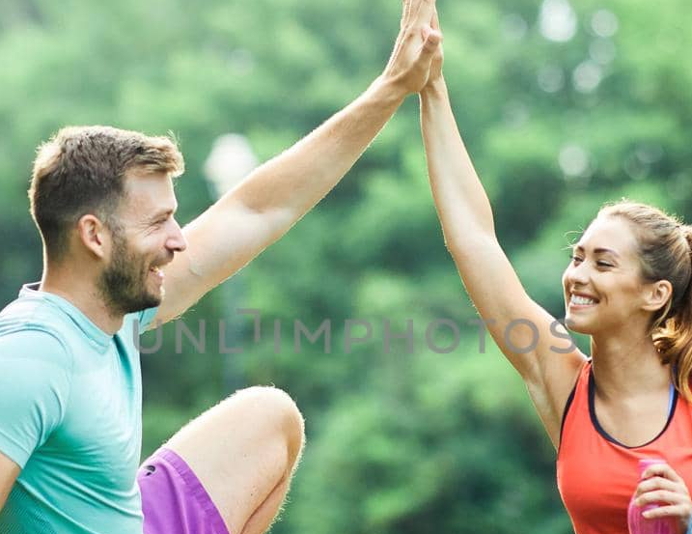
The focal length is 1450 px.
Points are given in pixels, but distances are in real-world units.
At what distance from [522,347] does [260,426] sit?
972 millimetres

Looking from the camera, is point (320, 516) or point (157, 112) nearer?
point (320, 516)

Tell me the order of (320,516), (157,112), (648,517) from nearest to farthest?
(648,517), (320,516), (157,112)

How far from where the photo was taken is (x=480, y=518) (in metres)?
21.8

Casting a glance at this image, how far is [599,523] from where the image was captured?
474 cm

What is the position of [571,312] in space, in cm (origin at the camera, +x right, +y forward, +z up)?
(78, 505, -16)

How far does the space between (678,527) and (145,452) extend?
2482 centimetres

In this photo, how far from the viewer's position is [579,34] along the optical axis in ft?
86.1

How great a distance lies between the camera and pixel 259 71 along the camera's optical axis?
89.1ft

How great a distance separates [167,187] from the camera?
15.6 feet

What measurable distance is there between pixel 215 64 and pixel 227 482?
74.8ft

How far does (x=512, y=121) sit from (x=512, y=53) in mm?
1171

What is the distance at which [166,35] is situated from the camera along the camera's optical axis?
3177 centimetres

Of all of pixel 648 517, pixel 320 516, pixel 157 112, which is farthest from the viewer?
pixel 157 112

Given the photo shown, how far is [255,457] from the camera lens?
16.8 ft

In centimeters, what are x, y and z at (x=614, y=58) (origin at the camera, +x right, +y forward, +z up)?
(480, 2622, 372)

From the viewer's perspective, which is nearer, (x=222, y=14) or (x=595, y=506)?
(x=595, y=506)

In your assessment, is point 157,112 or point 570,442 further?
point 157,112

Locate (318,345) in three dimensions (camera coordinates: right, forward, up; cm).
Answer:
(-47, 2539, -137)

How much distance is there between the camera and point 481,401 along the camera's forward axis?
21.3 metres

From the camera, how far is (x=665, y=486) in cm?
436

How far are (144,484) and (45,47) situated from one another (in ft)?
87.9

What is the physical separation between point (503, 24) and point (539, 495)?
349 inches
